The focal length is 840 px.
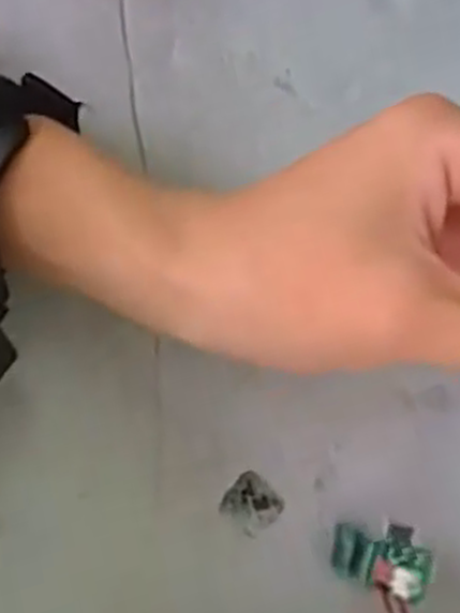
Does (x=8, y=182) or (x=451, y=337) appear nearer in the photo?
(x=451, y=337)

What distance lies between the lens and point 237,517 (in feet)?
0.912

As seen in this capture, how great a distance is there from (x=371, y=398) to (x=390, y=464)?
0.069 feet

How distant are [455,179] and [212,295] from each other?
0.064 metres

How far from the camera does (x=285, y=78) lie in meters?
0.295

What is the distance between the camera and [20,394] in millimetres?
276

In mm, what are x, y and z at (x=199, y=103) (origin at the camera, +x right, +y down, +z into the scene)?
(-11, -73, 294)

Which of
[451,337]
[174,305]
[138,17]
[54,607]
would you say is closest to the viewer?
[451,337]

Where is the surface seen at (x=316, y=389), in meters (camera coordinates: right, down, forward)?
(0.028, 0.026, 0.283)

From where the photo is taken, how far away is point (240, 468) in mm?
278

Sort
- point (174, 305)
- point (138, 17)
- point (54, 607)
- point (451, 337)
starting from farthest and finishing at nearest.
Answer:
point (138, 17), point (54, 607), point (174, 305), point (451, 337)

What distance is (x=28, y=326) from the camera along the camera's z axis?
0.903ft

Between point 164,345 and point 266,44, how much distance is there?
114mm

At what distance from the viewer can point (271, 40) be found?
0.977ft

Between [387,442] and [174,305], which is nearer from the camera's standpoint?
[174,305]

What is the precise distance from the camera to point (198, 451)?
0.914ft

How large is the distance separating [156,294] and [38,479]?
89 mm

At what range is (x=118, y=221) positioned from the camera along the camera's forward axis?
0.724ft

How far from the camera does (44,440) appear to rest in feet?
0.901

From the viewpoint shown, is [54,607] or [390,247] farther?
[54,607]

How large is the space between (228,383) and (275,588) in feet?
0.204

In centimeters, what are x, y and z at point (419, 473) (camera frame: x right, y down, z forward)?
(5.9, 5.0, 27.6)
